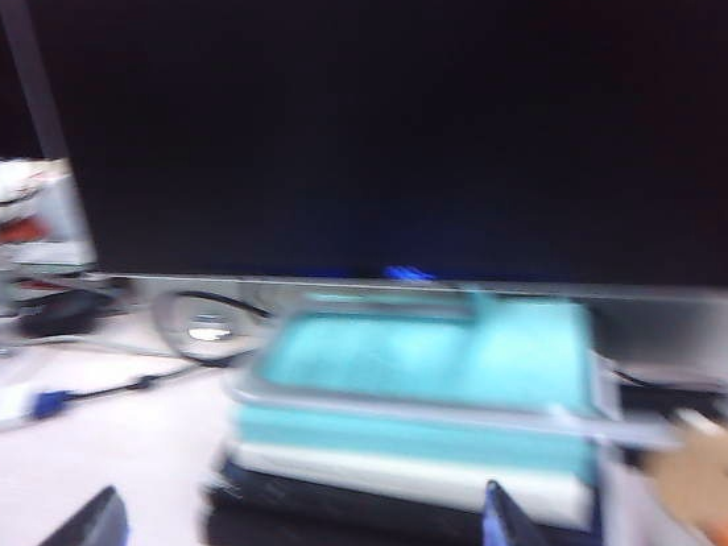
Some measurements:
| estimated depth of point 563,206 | 37 cm |
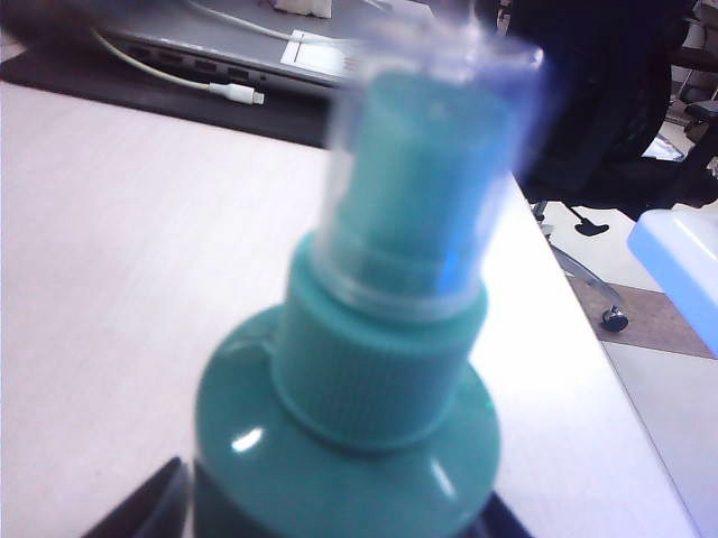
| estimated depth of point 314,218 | 24 cm |
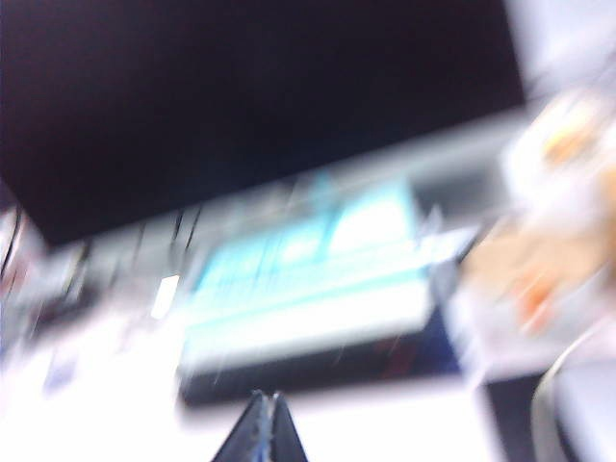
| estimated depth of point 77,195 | 44 cm |
